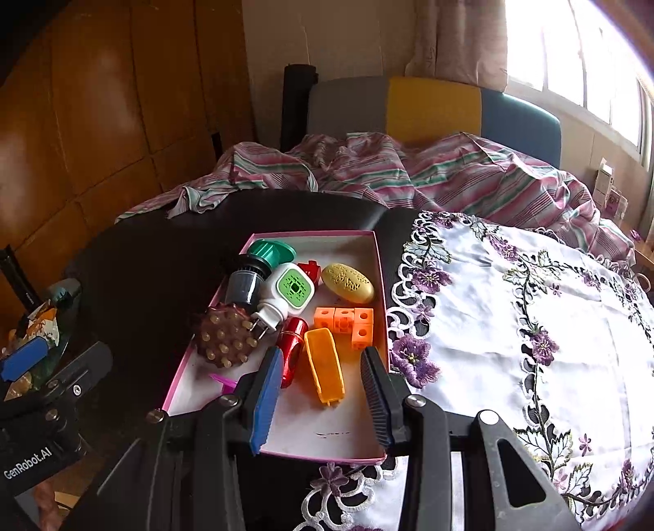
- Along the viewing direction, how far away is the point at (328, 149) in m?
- approximately 0.843 metres
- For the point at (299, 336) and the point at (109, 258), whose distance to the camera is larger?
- the point at (109, 258)
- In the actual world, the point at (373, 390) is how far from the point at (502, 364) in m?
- approximately 0.220 metres
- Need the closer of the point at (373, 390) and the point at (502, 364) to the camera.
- the point at (373, 390)
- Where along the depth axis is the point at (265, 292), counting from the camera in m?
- approximately 0.249 metres
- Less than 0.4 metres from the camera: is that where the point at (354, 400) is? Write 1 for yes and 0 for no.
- 1
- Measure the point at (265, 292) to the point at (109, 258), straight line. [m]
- approximately 0.544 metres
